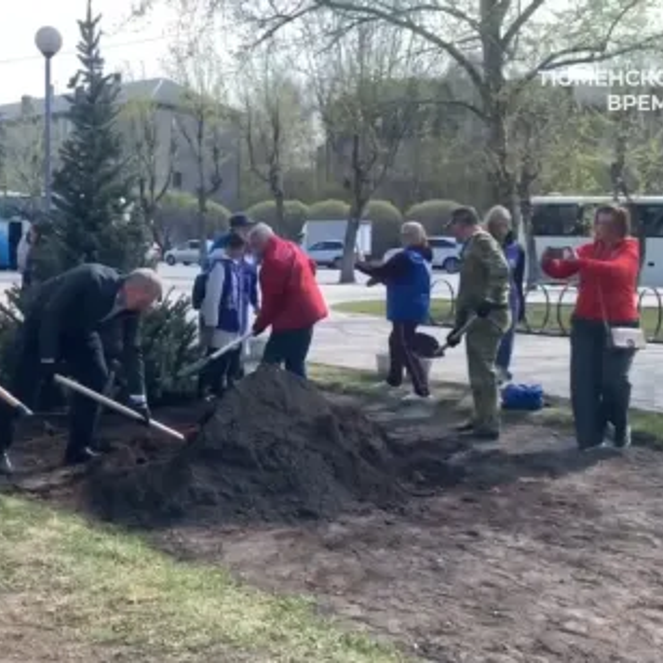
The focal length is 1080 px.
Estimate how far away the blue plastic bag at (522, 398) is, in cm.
1014.8
